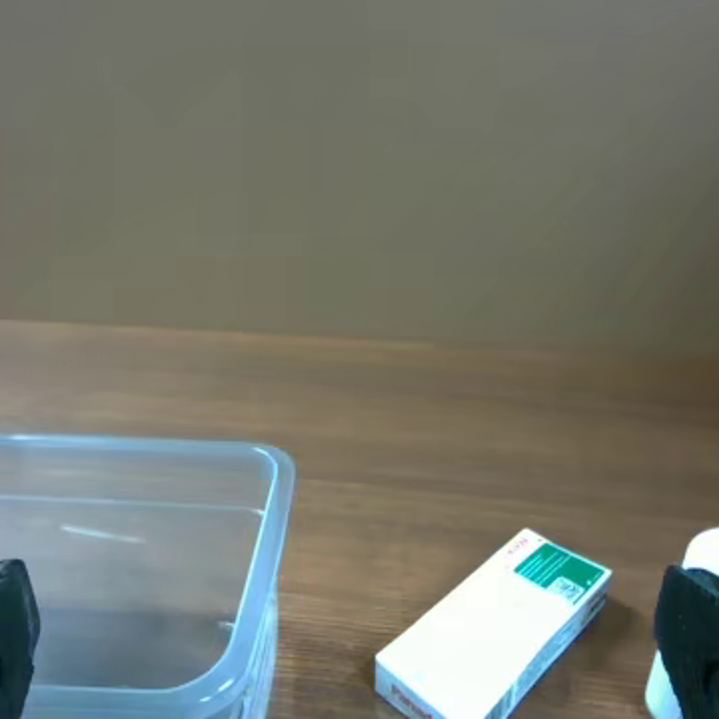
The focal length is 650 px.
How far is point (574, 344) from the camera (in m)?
0.62
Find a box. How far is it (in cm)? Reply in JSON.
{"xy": [460, 668], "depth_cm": 27.2}
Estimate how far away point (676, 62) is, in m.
0.51
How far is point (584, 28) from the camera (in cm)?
50.4
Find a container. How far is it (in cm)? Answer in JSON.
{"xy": [132, 630], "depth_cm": 31.8}
